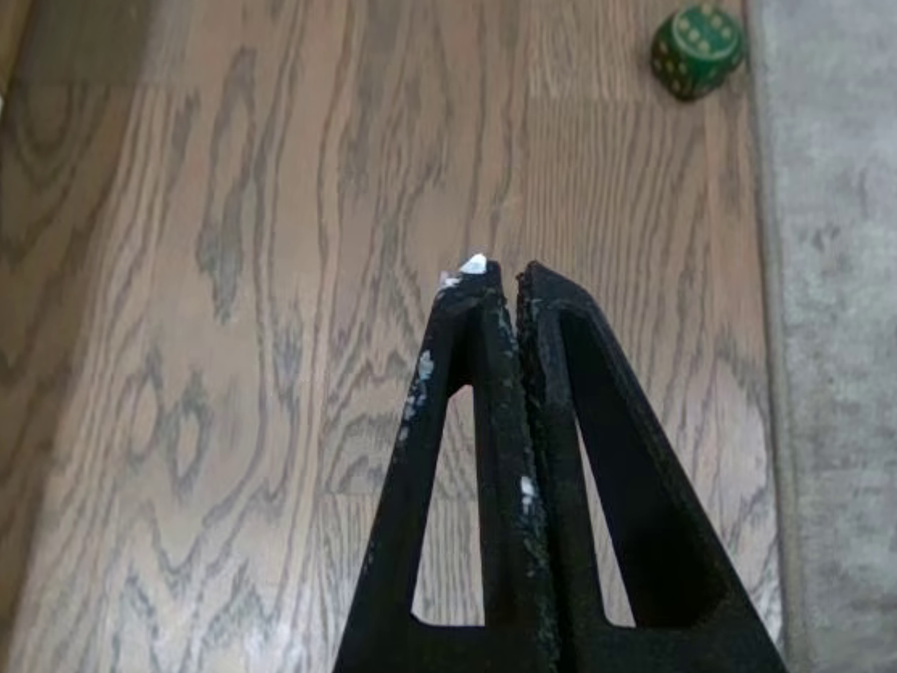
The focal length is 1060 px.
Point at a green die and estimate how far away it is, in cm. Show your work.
Position in the image: (696, 52)
Edges: (662, 83), (730, 15)
Size in pixels = √((730 - 662)² + (83 - 15)²) = 96 px
Real size ≈ 6.5 cm
Depth = focal length × real size / size in pixels = 1060 × 6.5 / 96 = 71.8 cm
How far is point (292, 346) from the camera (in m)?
0.718
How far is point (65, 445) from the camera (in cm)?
69.8
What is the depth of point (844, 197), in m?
0.742
